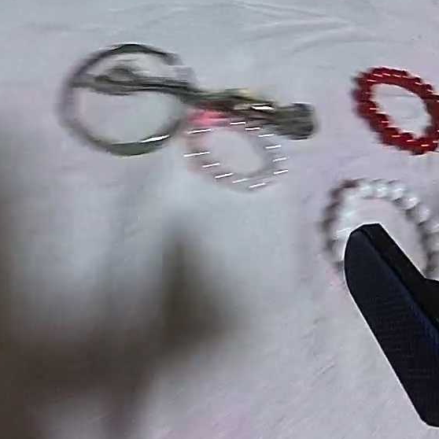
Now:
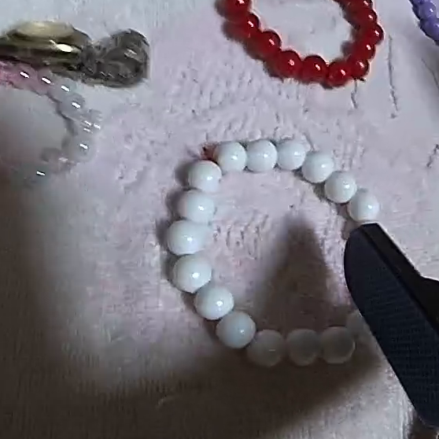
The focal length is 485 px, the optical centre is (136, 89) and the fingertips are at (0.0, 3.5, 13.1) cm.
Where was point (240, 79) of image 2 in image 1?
[364, 142]
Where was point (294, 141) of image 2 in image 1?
[398, 182]
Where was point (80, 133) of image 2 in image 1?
[274, 164]
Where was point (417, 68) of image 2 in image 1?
out of view
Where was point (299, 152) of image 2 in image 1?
[400, 189]
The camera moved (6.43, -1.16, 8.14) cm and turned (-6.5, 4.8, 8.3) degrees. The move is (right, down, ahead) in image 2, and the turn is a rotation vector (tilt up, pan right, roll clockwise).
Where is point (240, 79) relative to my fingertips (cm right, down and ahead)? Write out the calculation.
Same point in image 1: (364, 142)
Lens distortion: too large to triangulate
Depth by eye ≈ 15.8 cm
Right of the camera = (x - centre x) × depth / focal length = (240 - 136) × 15.8 / 485 = 3.4 cm
Down from the camera = (y - centre y) × depth / focal length = (79 - 89) × 15.8 / 485 = -0.3 cm
From the fingertips = (right, down, depth) - fingertips = (3.4, -0.3, 15.8) - (0.0, 3.5, 13.1) = (3.4, -3.8, 2.7) cm
Between the fingers? no
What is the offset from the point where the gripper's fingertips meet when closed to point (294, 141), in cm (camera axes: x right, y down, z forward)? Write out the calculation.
Same point in image 1: (398, 182)
Lens distortion: too large to triangulate
Depth by eye ≈ 14.0 cm
Right of the camera = (x - centre x) × depth / focal length = (294 - 136) × 14.0 / 485 = 4.6 cm
Down from the camera = (y - centre y) × depth / focal length = (141 - 89) × 14.0 / 485 = 1.5 cm
From the fingertips = (right, down, depth) - fingertips = (4.6, 1.5, 14.0) - (0.0, 3.5, 13.1) = (4.6, -2.0, 0.9) cm
Between the fingers? maybe
